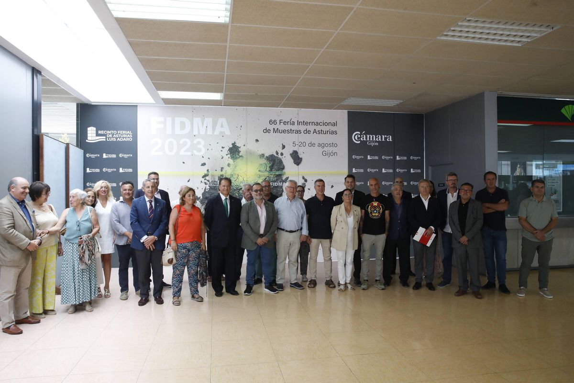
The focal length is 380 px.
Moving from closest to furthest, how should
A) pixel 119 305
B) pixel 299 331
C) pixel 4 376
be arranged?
pixel 4 376 < pixel 299 331 < pixel 119 305

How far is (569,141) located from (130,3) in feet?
26.7

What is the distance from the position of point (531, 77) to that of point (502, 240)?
8.71 ft

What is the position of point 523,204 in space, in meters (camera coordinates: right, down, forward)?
(3.42, 0.18, 5.55)

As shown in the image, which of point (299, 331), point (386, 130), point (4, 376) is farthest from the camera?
point (386, 130)

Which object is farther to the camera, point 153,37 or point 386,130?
point 386,130

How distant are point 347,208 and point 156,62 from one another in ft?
11.2

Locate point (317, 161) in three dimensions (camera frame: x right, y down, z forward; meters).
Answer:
(0.68, -0.67, 8.48)

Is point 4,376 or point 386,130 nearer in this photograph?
point 4,376

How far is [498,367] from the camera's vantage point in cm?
318

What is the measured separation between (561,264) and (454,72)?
4.53m

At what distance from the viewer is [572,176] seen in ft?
24.8

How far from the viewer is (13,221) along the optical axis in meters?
4.02

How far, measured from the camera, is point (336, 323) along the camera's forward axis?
423cm

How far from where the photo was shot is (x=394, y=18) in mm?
3984

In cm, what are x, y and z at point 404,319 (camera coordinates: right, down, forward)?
(134, 146, 439)

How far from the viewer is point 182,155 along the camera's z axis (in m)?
7.98

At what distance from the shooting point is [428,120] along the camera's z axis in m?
8.73

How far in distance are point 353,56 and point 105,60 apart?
377cm

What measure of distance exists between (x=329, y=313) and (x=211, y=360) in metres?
1.71

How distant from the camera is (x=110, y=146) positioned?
7758 millimetres

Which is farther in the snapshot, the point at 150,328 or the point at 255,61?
the point at 255,61

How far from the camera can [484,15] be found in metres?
3.96
